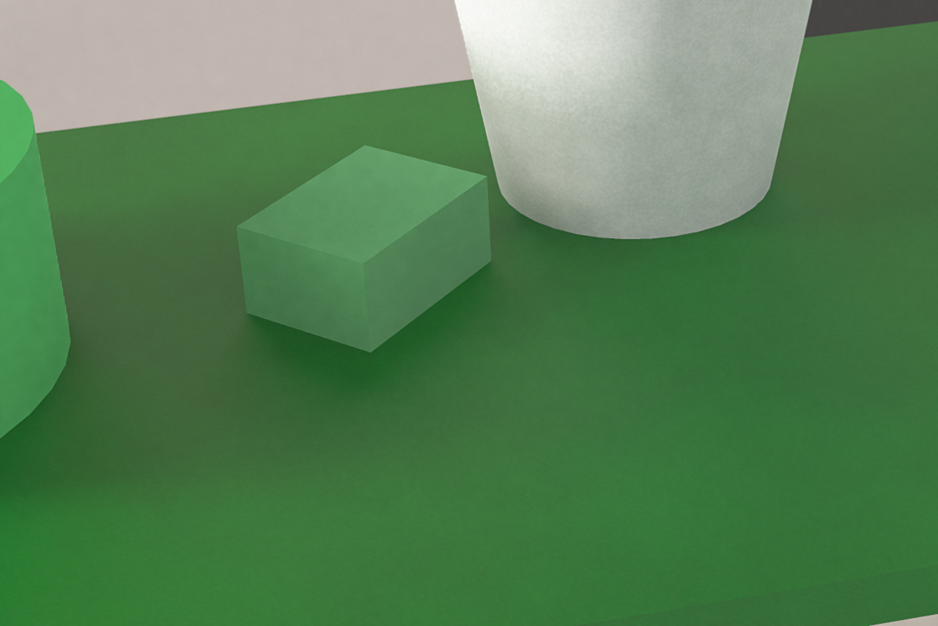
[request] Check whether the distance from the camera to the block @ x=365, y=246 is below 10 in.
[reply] No.
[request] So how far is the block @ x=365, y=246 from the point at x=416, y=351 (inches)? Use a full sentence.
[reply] The real-world distance between the block @ x=365, y=246 and the point at x=416, y=351 is approximately 0.9 in.
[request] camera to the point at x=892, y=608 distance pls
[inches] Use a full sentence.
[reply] The point at x=892, y=608 sits 13.0 in from the camera.
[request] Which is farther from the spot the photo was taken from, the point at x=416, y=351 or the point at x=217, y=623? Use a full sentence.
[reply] In this photo, of the point at x=416, y=351 and the point at x=217, y=623, the more distant one is the point at x=416, y=351.
